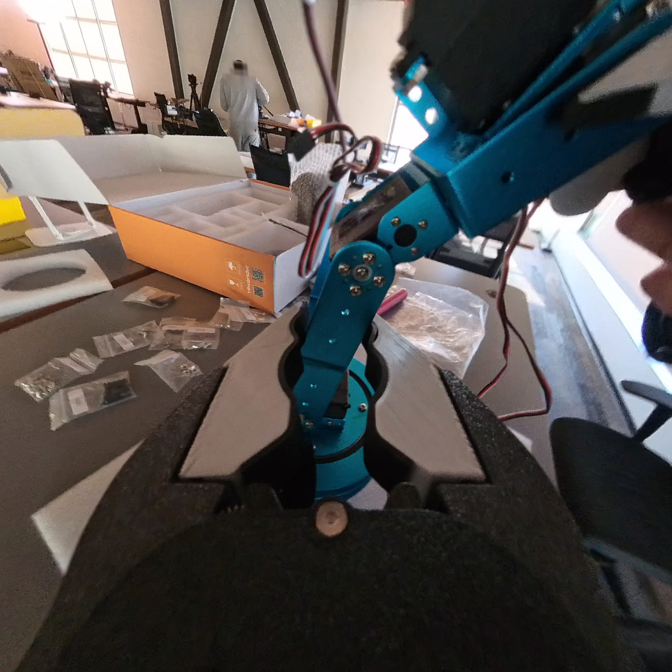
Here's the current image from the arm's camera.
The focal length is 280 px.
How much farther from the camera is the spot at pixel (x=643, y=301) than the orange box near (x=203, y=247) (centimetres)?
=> 185cm
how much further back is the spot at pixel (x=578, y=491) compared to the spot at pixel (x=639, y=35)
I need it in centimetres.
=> 88cm
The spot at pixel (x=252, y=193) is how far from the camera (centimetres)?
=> 65cm
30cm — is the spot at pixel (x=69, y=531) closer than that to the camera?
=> yes
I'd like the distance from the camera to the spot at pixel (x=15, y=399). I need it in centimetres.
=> 25cm
